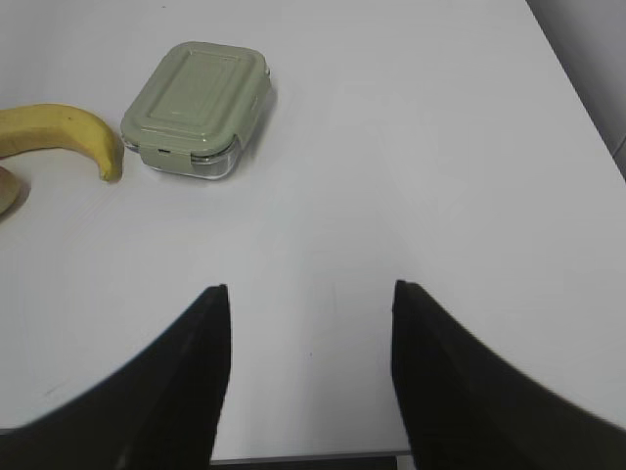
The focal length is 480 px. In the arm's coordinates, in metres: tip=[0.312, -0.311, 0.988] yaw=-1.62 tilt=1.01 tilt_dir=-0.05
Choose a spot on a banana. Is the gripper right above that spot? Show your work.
Banana: pixel (35, 126)
Spot straight below the gripper: (308, 448)
Offset right in the image ≈ -0.245 m
Offset up in the image ≈ 0.269 m
Image right, in the arm's axes = (cos(yaw), sin(yaw)) = (cos(-1.62), sin(-1.62)) = (-0.049, -0.999)
Image up, in the arm's axes = (-sin(yaw), cos(yaw)) = (0.999, -0.049)
Move = offset right * image right + offset up * image up = -0.245 * (-0.049, -0.999) + 0.269 * (0.999, -0.049) = (0.281, 0.232) m
Target = tip + move = (0.312, -0.311) + (0.281, 0.232) = (0.593, -0.079) m
Distance to move = sqrt(0.281^2 + 0.232^2) = 0.364 m
Lined up (within 0.02 m)? 0.364 >= 0.02, so no
